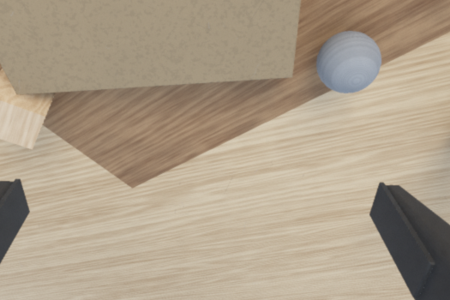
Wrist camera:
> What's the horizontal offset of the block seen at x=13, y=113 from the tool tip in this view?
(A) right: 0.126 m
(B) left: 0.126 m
B
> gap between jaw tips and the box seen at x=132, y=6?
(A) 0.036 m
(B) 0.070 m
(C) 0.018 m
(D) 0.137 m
D
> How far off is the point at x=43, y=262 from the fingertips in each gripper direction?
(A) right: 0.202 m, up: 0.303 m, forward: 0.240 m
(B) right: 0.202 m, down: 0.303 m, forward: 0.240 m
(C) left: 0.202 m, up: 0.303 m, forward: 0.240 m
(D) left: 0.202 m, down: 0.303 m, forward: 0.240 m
D
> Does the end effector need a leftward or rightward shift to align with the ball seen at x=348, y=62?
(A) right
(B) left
A
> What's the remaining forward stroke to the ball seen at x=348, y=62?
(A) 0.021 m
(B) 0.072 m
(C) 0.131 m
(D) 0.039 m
C
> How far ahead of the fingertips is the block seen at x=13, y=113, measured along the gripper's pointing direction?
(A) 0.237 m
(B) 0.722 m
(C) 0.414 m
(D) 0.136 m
D
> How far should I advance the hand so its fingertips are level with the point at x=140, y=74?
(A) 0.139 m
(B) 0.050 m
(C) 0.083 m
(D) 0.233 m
A
